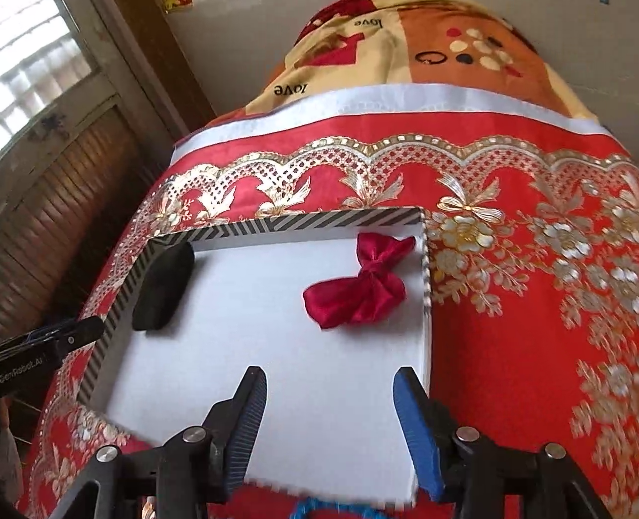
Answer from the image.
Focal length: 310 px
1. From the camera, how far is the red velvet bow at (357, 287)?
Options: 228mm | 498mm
228mm
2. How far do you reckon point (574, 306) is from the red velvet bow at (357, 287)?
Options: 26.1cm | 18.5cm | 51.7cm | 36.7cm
18.5cm
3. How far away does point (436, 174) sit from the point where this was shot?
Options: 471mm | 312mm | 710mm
312mm
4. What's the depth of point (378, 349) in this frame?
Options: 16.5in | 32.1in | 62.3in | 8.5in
8.5in
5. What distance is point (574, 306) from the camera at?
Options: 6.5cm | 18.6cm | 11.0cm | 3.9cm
18.6cm
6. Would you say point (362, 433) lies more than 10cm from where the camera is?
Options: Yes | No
Yes
